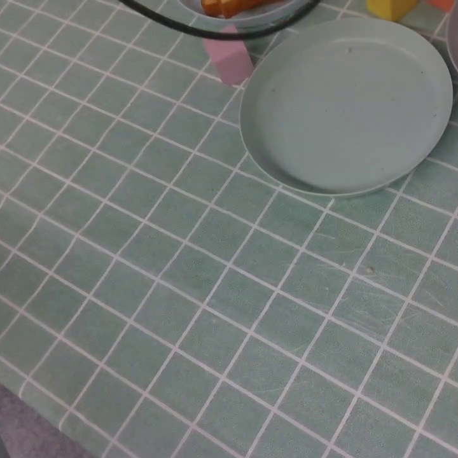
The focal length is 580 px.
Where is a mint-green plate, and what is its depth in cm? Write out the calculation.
Pixel: (346, 107)
Endpoints: (240, 128), (452, 86)
Apparent span = sqrt((452 - 240)^2 + (128 - 86)^2) = 216 px
Physical span ≈ 19.7 cm
Depth = focal length * physical span / apparent span = 580 * 19.7 / 216 = 52.9 cm
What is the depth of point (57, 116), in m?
0.630
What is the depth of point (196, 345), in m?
0.475
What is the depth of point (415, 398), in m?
0.417
